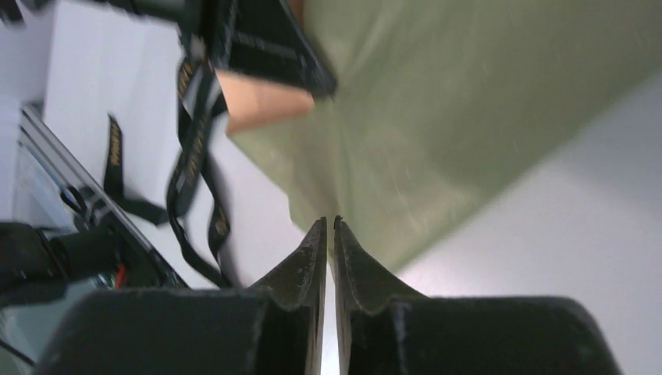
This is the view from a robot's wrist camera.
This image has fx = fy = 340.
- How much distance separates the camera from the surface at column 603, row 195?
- Depth: 18.1 cm.
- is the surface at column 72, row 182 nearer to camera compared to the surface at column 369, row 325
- no
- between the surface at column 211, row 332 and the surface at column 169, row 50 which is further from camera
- The surface at column 169, row 50 is deeper.
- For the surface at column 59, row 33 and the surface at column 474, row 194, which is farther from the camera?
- Farther: the surface at column 59, row 33
